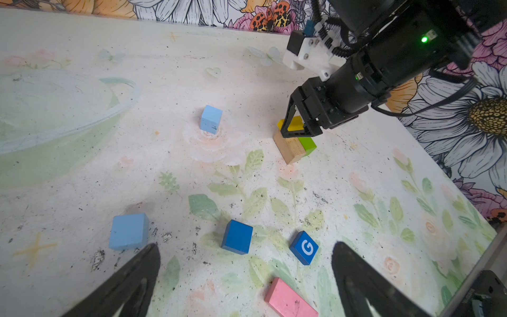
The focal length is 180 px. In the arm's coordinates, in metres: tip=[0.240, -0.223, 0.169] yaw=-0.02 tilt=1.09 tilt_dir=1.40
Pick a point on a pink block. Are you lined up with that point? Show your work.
Pink block: pixel (282, 298)
Going straight down, the gripper lands at: (210, 272)
Gap right in the picture ≈ 0.088 m
Gap up in the picture ≈ -0.026 m
Picture right, in the arm's axes = (cos(yaw), sin(yaw)) = (cos(-0.02), sin(-0.02)) = (1.000, -0.020)
Picture up, in the arm's axes = (-sin(yaw), cos(yaw)) = (0.020, 1.000)
Move = gap right × picture right + gap up × picture up = 0.088 × (1.000, -0.020) + (-0.026) × (0.020, 1.000) = (0.087, -0.028) m
New position = tip + move = (0.240, -0.223) + (0.087, -0.028) = (0.327, -0.251) m
Distance to move = √(0.087² + (-0.028)²) = 0.091 m
Lined up (within 0.02 m)? 0.091 ≥ 0.02, so no
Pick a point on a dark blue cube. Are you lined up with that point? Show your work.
Dark blue cube: pixel (236, 240)
Going straight down, the gripper lands at: (210, 272)
Gap right in the picture ≈ 0.024 m
Gap up in the picture ≈ 0.028 m
Picture right, in the arm's axes = (cos(yaw), sin(yaw)) = (cos(-0.02), sin(-0.02)) = (1.000, -0.020)
Picture up, in the arm's axes = (-sin(yaw), cos(yaw)) = (0.020, 1.000)
Move = gap right × picture right + gap up × picture up = 0.024 × (1.000, -0.020) + 0.028 × (0.020, 1.000) = (0.025, 0.028) m
New position = tip + move = (0.240, -0.223) + (0.025, 0.028) = (0.265, -0.195) m
Distance to move = √(0.025² + 0.028²) = 0.038 m
Lined up (within 0.02 m)? 0.038 ≥ 0.02, so no
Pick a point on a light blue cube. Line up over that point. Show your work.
Light blue cube: pixel (129, 229)
Going straight down, the gripper lands at: (210, 272)
Gap right in the picture ≈ -0.094 m
Gap up in the picture ≈ 0.035 m
Picture right, in the arm's axes = (cos(yaw), sin(yaw)) = (cos(-0.02), sin(-0.02)) = (1.000, -0.020)
Picture up, in the arm's axes = (-sin(yaw), cos(yaw)) = (0.020, 1.000)
Move = gap right × picture right + gap up × picture up = -0.094 × (1.000, -0.020) + 0.035 × (0.020, 1.000) = (-0.093, 0.037) m
New position = tip + move = (0.240, -0.223) + (-0.093, 0.037) = (0.147, -0.186) m
Distance to move = √((-0.093)² + 0.037²) = 0.100 m
Lined up already (within 0.02 m)? 0.100 ≥ 0.02, so no
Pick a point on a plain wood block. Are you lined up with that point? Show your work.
Plain wood block: pixel (289, 145)
Going straight down, the gripper lands at: (210, 272)
Gap right in the picture ≈ 0.117 m
Gap up in the picture ≈ 0.177 m
Picture right, in the arm's axes = (cos(yaw), sin(yaw)) = (cos(-0.02), sin(-0.02)) = (1.000, -0.020)
Picture up, in the arm's axes = (-sin(yaw), cos(yaw)) = (0.020, 1.000)
Move = gap right × picture right + gap up × picture up = 0.117 × (1.000, -0.020) + 0.177 × (0.020, 1.000) = (0.121, 0.175) m
New position = tip + move = (0.240, -0.223) + (0.121, 0.175) = (0.361, -0.048) m
Distance to move = √(0.121² + 0.175²) = 0.213 m
Lined up (within 0.02 m)? 0.213 ≥ 0.02, so no
